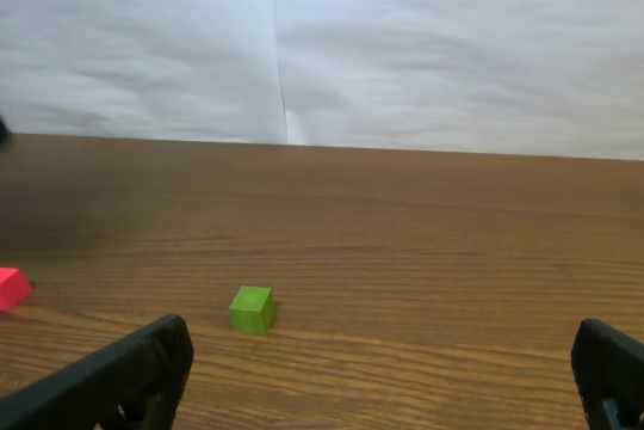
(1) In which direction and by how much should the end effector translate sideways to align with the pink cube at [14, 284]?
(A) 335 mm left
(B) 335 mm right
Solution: A
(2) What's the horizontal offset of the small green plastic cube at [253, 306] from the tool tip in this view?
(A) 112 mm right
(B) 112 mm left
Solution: B
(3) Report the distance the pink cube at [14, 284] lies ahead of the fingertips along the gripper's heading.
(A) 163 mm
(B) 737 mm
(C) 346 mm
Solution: A
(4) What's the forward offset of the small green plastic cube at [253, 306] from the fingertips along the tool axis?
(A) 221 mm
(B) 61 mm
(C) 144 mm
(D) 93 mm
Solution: C
